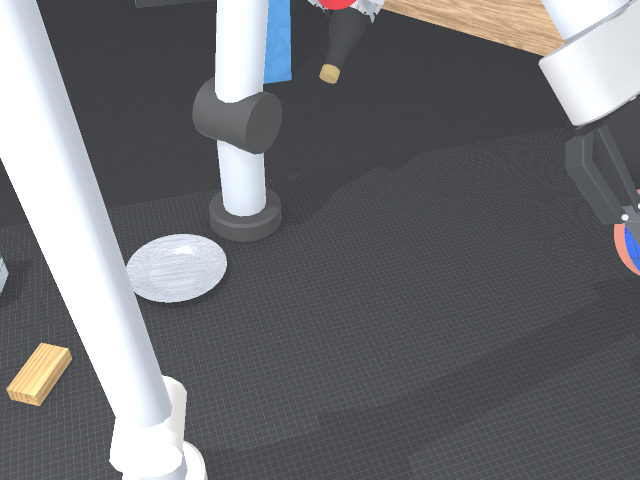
Input: Where along the depth axis is the bottle at (342, 39), counting from the camera?
Output: Roughly 40.6 inches.
Input: Checking: how far is the block at (39, 374) from my camera right now?
Output: Roughly 29.7 inches.
Input: Looking at this photo, what's the depth of the plate at (176, 268)?
Output: Roughly 36.2 inches.
Input: Give me the depth of the point at (411, 309).
Output: Roughly 34.2 inches.
Input: Between the point at (34, 381) and the point at (421, 223), which is nearer the lens?
Output: The point at (34, 381).
